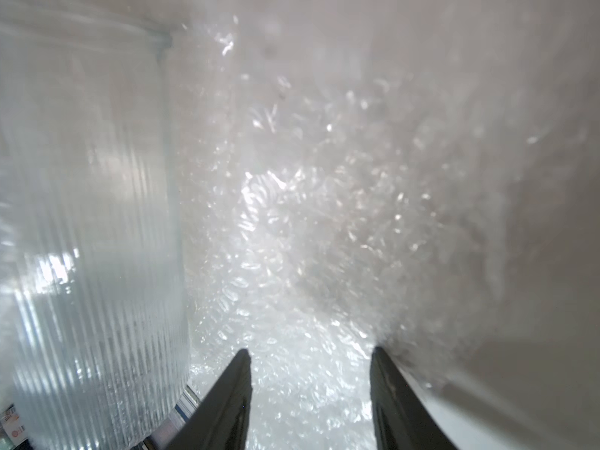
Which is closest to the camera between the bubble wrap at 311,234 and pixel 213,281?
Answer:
The bubble wrap at 311,234
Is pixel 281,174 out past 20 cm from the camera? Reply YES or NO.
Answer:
NO
